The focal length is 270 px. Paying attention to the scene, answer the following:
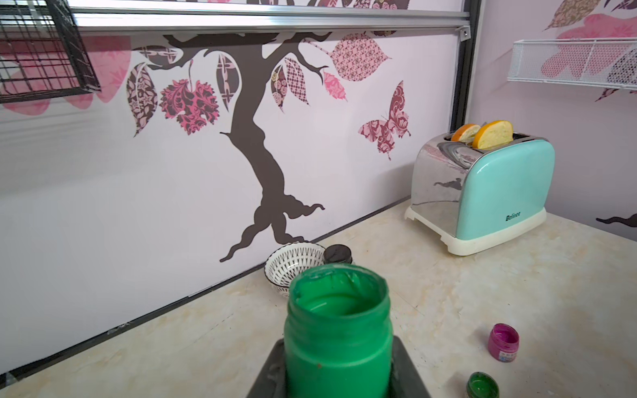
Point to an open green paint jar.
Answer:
(336, 304)

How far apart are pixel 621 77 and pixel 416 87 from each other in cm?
40.7

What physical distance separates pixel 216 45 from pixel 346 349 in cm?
49.4

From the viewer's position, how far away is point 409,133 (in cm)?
75.6

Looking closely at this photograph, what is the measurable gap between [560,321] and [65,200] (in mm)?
742

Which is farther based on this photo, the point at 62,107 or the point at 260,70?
the point at 260,70

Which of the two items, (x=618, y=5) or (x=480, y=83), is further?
(x=480, y=83)

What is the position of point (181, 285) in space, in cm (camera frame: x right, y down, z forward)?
(-25.7, 15.3, 53.0)

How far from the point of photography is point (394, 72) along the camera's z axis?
66.3cm

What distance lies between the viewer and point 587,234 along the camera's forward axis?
0.56 m

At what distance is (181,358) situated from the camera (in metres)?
0.40

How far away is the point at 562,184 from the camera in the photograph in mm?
652

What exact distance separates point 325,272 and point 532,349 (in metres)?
0.43

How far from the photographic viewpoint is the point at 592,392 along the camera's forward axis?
30.2cm

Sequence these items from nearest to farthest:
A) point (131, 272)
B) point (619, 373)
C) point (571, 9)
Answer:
point (619, 373) → point (131, 272) → point (571, 9)

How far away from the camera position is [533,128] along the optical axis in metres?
0.67

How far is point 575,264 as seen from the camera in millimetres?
481

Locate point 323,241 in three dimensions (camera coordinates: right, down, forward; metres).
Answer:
(0.014, 0.091, 0.626)
